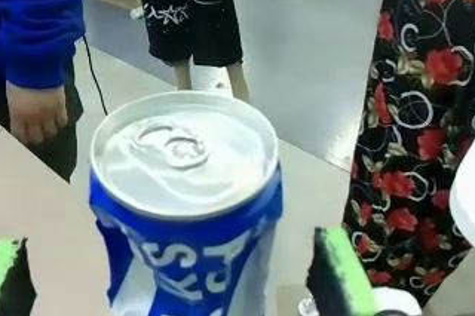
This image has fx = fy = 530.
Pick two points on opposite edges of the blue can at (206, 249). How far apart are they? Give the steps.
Physical size: about 5.1 cm
Opposite edges: (109, 258), (273, 244)
Size in the image = sqrt((273 - 109)^2 + (258 - 244)^2) = 165 px
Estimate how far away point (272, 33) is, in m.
2.458
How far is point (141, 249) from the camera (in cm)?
14.4
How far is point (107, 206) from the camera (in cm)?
14.1
